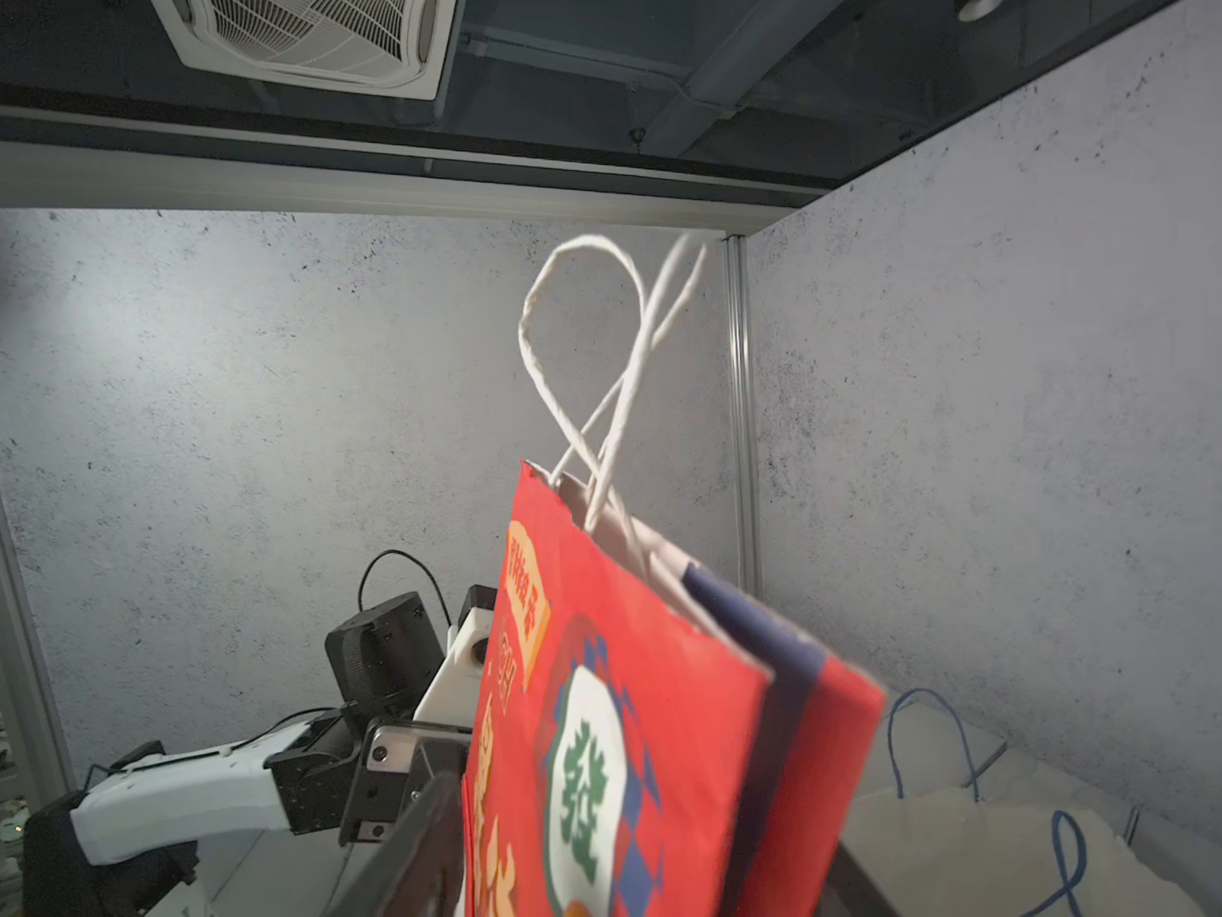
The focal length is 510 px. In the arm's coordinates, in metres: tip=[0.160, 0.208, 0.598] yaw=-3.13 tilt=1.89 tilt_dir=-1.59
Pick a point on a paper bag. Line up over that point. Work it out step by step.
Paper bag: at (642, 715)
Spot straight below the gripper: (615, 782)
Gap right in the image: about 0.006 m
Gap up in the image: about -0.024 m (measured in the arm's xy plane; from this camera angle, the point appears above the landing spot)
Image right, in the arm's axes = (cos(yaw), sin(yaw)) = (cos(-3.13), sin(-3.13)) = (-1.000, -0.012)
Image up, in the arm's axes = (-sin(yaw), cos(yaw)) = (0.012, -1.000)
Move = gap right * image right + gap up * image up = 0.006 * (-1.000, -0.012) + (-0.024) * (0.012, -1.000) = (-0.006, 0.024) m
Goal = tip + move = (0.160, 0.208) + (-0.006, 0.024) = (0.154, 0.232) m
Distance to move = sqrt((-0.006)^2 + 0.024^2) = 0.025 m
Already lined up (within 0.02 m)? 0.025 >= 0.02, so no
